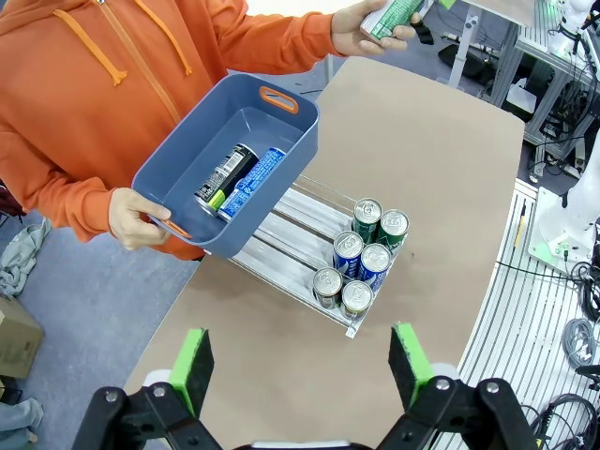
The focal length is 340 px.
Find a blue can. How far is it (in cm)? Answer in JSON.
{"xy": [376, 258], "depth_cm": 56.1}
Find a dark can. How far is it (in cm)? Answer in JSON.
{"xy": [349, 244], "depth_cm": 57.6}
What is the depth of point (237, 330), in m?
0.668
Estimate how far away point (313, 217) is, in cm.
75.5
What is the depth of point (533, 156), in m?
1.758
